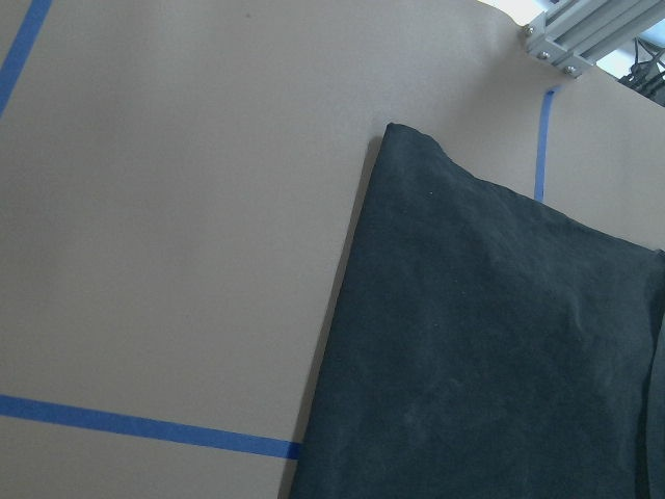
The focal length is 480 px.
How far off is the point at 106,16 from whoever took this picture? 31.1 centimeters
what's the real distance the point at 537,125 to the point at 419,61 12.9 centimeters
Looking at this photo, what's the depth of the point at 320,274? 33.2 centimeters
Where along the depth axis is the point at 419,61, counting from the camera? 40.6 centimeters
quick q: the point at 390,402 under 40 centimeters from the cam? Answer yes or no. Yes
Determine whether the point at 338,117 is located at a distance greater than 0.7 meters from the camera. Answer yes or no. No
